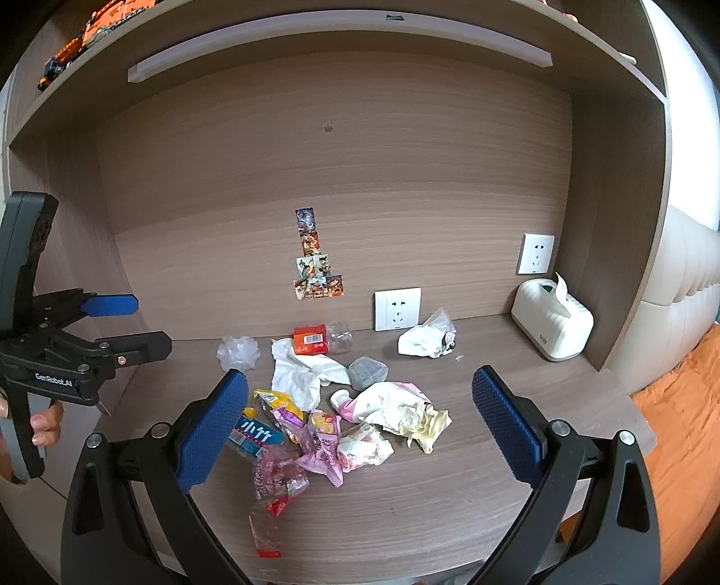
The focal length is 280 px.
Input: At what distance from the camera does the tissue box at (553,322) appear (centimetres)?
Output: 39.8 cm.
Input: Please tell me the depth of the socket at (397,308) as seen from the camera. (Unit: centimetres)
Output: 51.0 cm.
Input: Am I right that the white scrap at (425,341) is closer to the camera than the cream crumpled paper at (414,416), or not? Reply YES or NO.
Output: NO.
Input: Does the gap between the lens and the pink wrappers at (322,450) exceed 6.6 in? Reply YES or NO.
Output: YES.
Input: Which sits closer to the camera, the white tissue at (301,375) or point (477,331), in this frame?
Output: The white tissue at (301,375).
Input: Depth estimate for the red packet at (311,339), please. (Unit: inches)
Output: 17.7 in.
